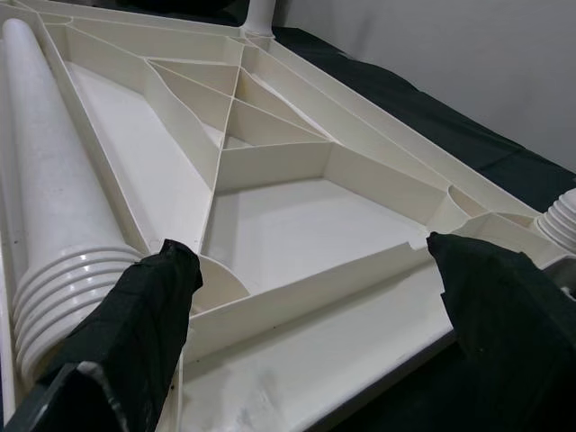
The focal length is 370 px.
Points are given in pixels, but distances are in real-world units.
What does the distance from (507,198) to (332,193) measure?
139 millimetres

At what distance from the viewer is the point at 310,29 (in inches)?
32.69

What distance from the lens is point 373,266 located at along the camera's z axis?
18.7 cm

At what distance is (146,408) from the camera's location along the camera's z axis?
71 mm

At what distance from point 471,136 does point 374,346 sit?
1.525ft

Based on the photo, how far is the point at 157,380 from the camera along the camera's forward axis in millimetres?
75

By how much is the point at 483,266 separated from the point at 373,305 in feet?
0.398

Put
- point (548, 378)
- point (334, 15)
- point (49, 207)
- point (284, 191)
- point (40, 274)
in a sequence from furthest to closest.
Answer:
point (334, 15) → point (284, 191) → point (49, 207) → point (40, 274) → point (548, 378)

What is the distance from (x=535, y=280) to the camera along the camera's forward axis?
7.0 cm

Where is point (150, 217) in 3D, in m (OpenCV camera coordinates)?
(-0.082, -0.001, 0.214)

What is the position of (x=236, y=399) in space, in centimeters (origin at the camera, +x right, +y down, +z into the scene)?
(-2.1, 6.9, 14.0)

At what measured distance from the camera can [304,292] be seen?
16.8 cm

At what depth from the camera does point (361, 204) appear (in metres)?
0.293

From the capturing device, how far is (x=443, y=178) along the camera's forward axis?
0.971 ft

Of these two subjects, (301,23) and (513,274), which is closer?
(513,274)

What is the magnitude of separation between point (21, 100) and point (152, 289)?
8.60 inches

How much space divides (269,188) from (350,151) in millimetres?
75

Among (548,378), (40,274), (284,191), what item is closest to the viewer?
(548,378)

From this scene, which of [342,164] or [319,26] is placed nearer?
[342,164]

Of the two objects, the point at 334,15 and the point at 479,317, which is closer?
the point at 479,317

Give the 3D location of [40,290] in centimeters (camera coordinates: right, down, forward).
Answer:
(-7.6, 2.1, 11.1)

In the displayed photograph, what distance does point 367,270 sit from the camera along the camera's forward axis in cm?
18.6

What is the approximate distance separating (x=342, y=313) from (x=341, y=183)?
0.142 m
